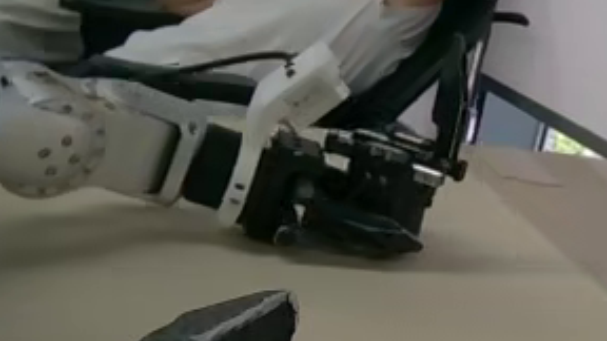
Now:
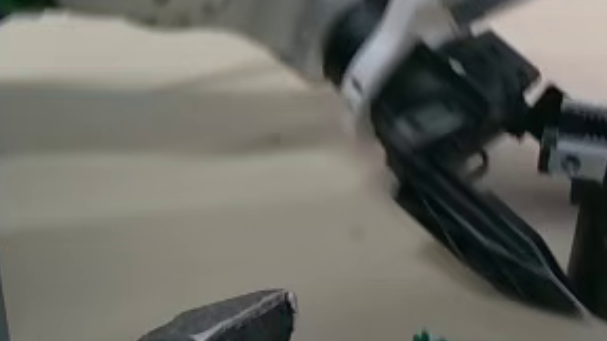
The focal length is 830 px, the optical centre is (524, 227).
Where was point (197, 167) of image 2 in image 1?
out of view
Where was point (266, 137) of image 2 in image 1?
out of view
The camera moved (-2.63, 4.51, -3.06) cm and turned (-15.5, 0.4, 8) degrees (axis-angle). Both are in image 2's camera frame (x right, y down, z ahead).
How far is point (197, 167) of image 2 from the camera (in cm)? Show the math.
Same point in image 1: out of view, so can't triangulate
Depth: about 32.3 cm
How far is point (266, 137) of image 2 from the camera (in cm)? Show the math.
Same point in image 1: out of view, so can't triangulate
Depth: about 34.8 cm
